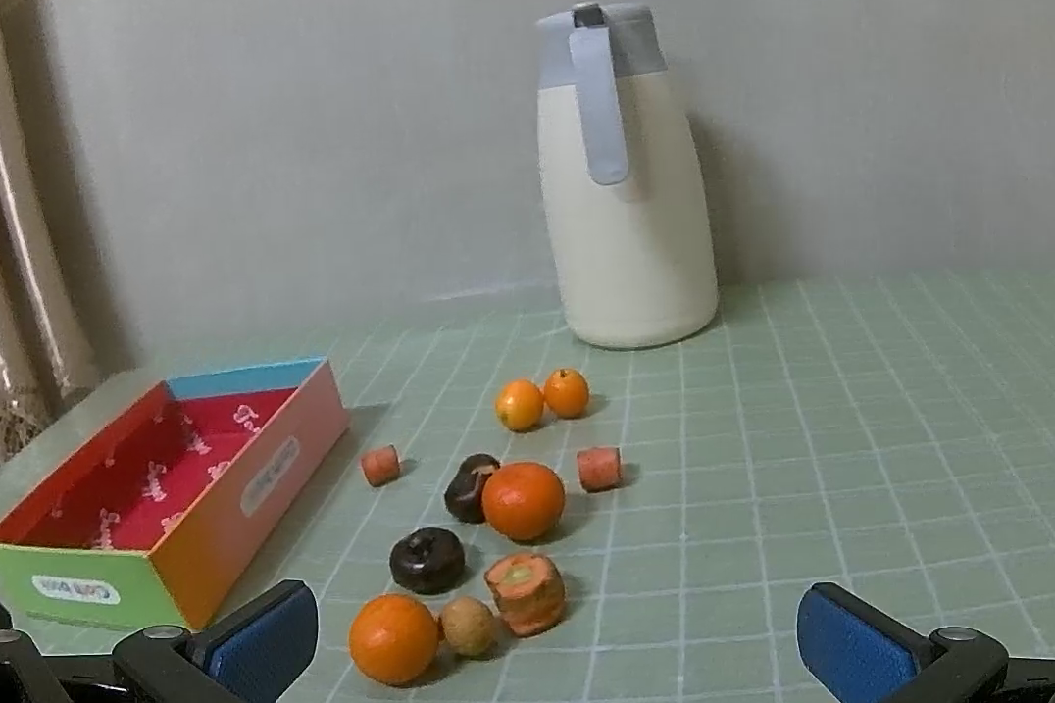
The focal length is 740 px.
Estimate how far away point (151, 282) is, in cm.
79.8
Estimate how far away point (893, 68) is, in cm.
56.4
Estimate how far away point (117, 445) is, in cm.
48.5
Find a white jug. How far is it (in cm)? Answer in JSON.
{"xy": [618, 157], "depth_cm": 46.1}
